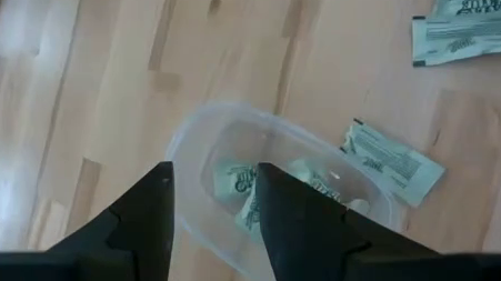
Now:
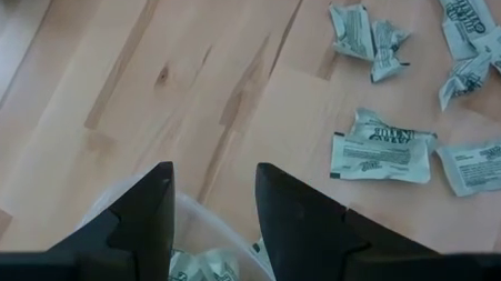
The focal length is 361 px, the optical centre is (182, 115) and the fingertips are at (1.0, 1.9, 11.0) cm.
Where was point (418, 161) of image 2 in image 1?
out of view
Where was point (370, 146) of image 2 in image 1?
[458, 22]
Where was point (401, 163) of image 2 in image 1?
[500, 34]
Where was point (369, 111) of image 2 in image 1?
out of view
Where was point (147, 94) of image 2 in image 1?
[202, 24]
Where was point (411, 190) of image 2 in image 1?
out of view
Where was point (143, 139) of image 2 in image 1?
[208, 69]
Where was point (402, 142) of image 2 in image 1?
[499, 9]
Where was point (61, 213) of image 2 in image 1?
[144, 154]
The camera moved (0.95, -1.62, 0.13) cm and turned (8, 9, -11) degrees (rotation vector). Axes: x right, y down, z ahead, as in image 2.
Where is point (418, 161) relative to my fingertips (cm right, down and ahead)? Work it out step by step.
Match in image 1: out of view, so can't triangulate
Depth ≈ 23.9 cm
Right of the camera ≈ 15.8 cm
Down from the camera ≈ 3.1 cm
Offset = (right, down, depth) - fingertips = (15.8, 3.1, 23.9) - (1.0, 1.9, 11.0) = (14.8, 1.2, 12.9) cm
Between the fingers? no
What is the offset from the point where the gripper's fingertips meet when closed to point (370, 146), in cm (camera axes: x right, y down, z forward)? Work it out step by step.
Match in image 1: (458, 22)
Lens distortion: small
Corrected for the turn = (458, 22) rotated by (-8, -9, 11) degrees = (380, 123)
Disparity in y = 123 - 146 = -23 px
Pixels from centre = 123 - 115 = 8 px
Depth = (focal length * move down - pixels from centre * move ahead) / disparity = (361 * (-1.62) - 8 * 0.13) / (-23) = (-584.82 - 1.04) / (-23) = -585.86 / (-23) = 25.5 cm
Right of the camera = (x - centre x) * depth / focal length = (370 - 182) * 25.5 / 361 = 13.3 cm
Down from the camera = (y - centre y) * depth / focal length = (146 - 115) * 25.5 / 361 = 2.2 cm
Offset = (right, down, depth) - fingertips = (13.3, 2.2, 25.5) - (1.0, 1.9, 11.0) = (12.3, 0.3, 14.5) cm
Between the fingers? no
